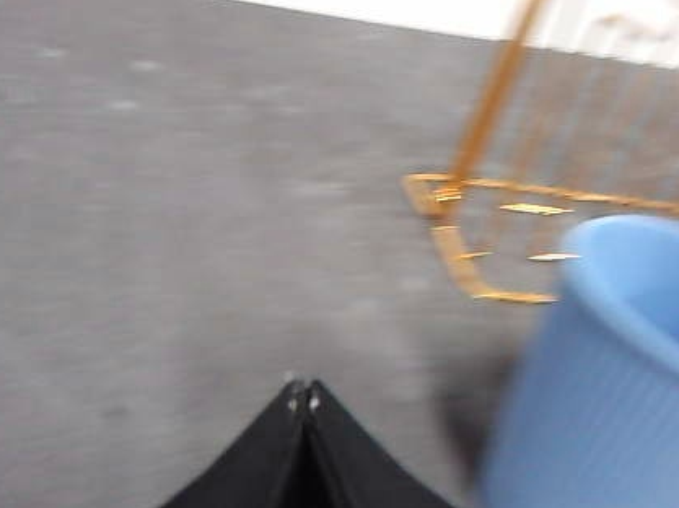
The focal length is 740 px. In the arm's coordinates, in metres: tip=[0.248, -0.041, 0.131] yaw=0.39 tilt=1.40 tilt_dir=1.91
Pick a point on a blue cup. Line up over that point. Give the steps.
Blue cup: at (652, 385)
Spot straight below the gripper: below the image
Gap right in the image: about 0.101 m
Gap up in the image: about 0.053 m
Image right, in the arm's axes = (cos(yaw), sin(yaw)) = (cos(0.39), sin(0.39)) = (0.925, 0.380)
Image up, in the arm's axes = (-sin(yaw), cos(yaw)) = (-0.380, 0.925)
Move = gap right * image right + gap up * image up = 0.101 * (0.925, 0.380) + 0.053 * (-0.380, 0.925) = (0.073, 0.087) m
New position = tip + move = (0.248, -0.041) + (0.073, 0.087) = (0.321, 0.046) m
Length of the move = sqrt(0.073^2 + 0.087^2) = 0.114 m
Lined up before the move (within 0.02 m)? 0.114 >= 0.02, so no
